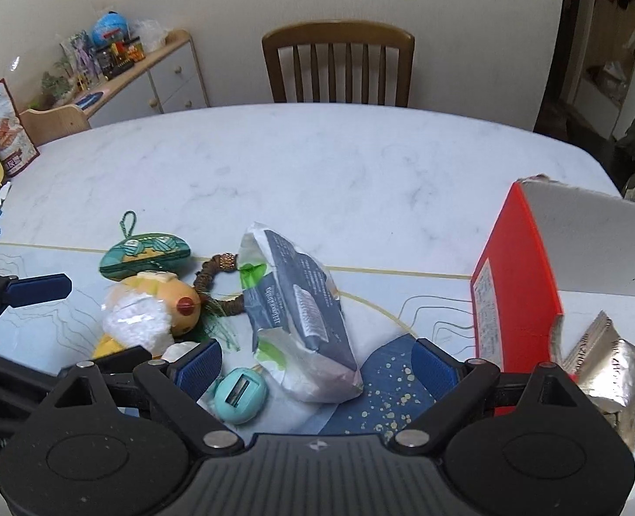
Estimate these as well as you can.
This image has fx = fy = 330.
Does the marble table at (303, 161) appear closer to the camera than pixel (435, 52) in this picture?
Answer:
Yep
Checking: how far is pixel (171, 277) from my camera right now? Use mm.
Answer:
It's 227 millimetres away.
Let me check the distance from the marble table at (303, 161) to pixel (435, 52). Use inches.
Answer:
It comes to 34.3 inches.
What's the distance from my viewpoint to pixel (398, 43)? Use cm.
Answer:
76.5 centimetres.
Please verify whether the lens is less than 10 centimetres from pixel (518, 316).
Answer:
Nope
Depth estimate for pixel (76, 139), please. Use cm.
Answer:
Somewhere near 52.5 centimetres.
